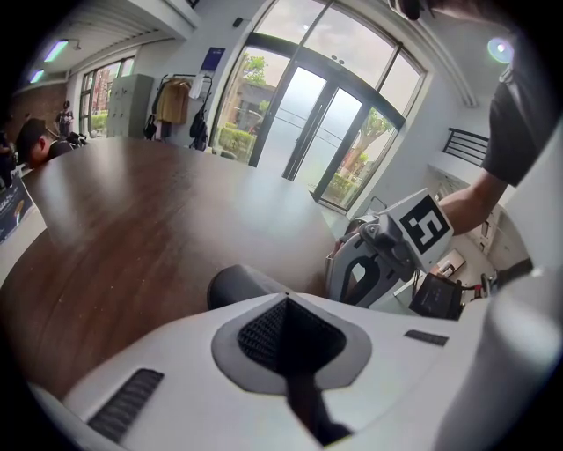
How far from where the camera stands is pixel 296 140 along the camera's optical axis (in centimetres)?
232.8

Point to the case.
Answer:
(236,287)

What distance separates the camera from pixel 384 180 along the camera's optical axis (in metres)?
2.447

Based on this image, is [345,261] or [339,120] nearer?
[345,261]

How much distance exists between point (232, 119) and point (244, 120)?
231 mm

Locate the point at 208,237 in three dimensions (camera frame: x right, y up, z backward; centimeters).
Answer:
(-12.2, -1.8, -19.7)

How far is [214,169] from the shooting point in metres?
0.404

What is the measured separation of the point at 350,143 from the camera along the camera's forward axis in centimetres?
230.8

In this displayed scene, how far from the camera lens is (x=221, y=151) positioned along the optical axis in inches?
95.75

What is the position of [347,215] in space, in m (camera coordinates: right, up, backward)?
(1.575, 0.283, -3.178)

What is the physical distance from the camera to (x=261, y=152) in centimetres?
244.7

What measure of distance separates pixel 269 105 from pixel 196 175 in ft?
8.549

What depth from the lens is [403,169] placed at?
7.454 ft

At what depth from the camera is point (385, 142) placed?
222.4cm

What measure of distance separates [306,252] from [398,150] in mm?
3378

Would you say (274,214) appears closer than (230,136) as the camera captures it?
Yes

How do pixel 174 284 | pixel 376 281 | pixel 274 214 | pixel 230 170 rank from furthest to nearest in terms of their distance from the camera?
pixel 230 170
pixel 274 214
pixel 376 281
pixel 174 284

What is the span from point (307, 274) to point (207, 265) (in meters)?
0.159
